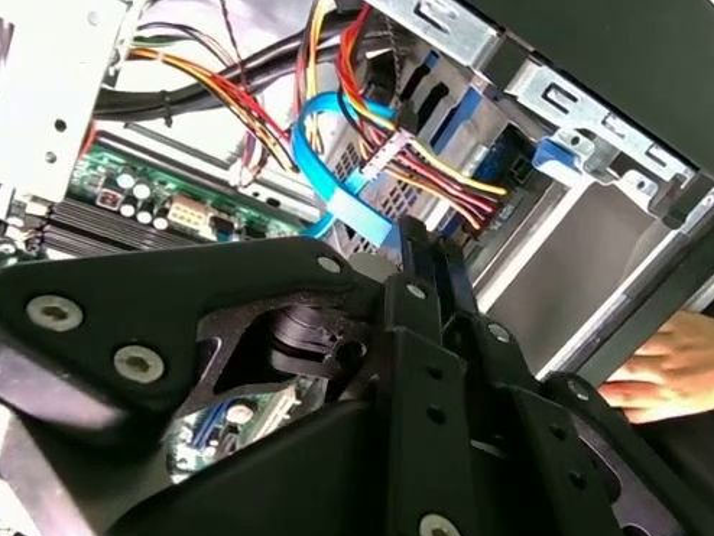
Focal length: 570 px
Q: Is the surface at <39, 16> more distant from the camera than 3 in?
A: yes
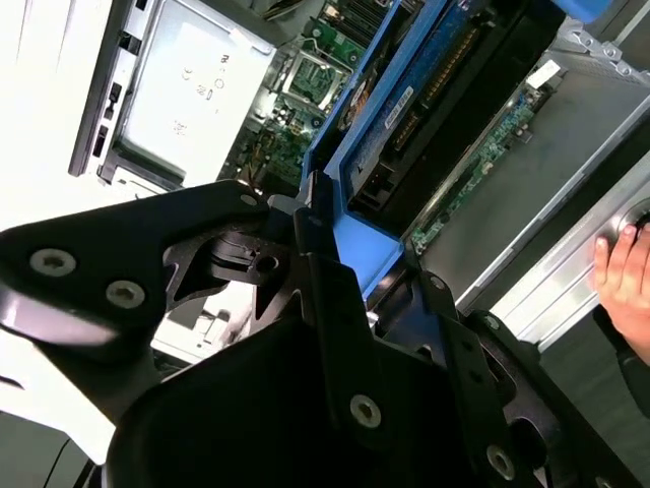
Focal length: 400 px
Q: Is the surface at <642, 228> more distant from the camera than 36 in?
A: no
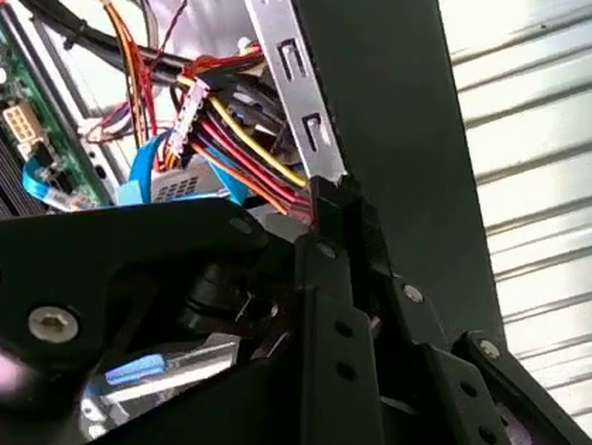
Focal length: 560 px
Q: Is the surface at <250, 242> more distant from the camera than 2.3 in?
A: yes
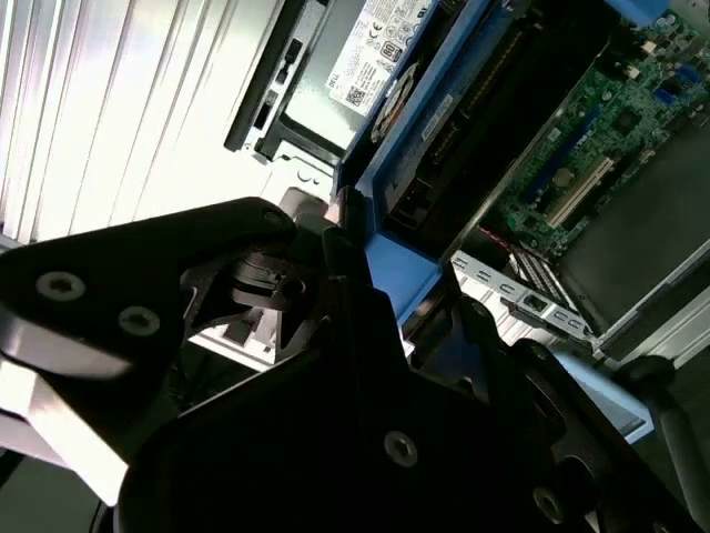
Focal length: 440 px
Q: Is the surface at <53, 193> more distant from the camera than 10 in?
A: yes
